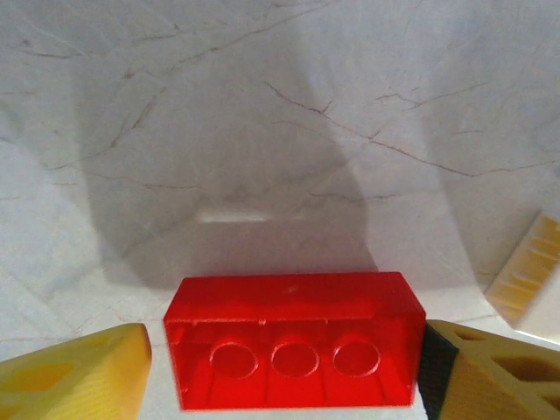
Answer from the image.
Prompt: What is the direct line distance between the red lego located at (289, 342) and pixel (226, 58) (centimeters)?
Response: distance from the red lego located at (289, 342) to pixel (226, 58) is roughly 7.2 centimeters

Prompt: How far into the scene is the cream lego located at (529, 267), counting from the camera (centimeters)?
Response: The depth of the cream lego located at (529, 267) is 9.4 centimeters.

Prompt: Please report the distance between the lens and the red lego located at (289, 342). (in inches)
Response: The z-distance from the camera to the red lego located at (289, 342) is 3.4 inches.

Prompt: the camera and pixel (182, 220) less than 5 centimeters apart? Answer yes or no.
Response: No.

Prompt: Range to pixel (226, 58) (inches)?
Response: The camera is separated from pixel (226, 58) by 3.3 inches.

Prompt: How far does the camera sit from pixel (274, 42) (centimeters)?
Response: Pixel (274, 42) is at a depth of 8.2 centimeters.

